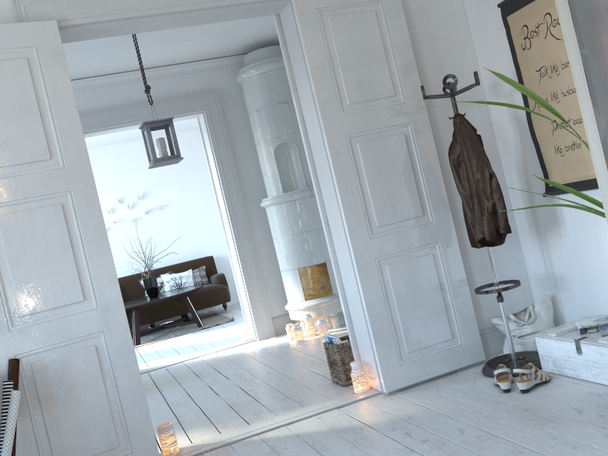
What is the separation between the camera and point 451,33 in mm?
4257

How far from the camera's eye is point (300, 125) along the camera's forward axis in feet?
13.8

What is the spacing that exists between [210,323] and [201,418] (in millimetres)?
4666

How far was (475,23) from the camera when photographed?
4228 millimetres

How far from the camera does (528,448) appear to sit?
2743 mm

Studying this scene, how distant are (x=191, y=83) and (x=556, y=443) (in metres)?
5.13

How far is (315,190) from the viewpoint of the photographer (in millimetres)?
4231

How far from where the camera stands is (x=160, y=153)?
5.02m

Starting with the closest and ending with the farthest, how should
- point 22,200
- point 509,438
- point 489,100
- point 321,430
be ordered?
point 509,438
point 22,200
point 321,430
point 489,100

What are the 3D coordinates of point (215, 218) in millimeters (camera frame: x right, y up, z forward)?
(-1387, 147, 10833)

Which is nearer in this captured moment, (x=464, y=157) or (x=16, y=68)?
(x=16, y=68)

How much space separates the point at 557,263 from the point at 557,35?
4.26 ft

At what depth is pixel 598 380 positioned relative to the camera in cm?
329

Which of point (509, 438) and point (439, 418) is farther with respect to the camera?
point (439, 418)

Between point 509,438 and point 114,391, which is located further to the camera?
point 114,391

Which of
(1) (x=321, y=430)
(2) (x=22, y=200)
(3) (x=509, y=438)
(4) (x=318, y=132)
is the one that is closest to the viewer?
(3) (x=509, y=438)

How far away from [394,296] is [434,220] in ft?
1.68

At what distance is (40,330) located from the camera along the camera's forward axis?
3.32 meters

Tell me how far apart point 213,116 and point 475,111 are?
10.6ft

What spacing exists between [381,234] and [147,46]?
3070mm

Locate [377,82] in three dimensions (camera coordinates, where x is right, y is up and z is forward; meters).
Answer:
(0.43, 0.84, 3.99)

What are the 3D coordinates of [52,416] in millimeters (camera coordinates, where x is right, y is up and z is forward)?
(-1197, -898, 3306)

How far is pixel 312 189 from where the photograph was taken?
6428 millimetres
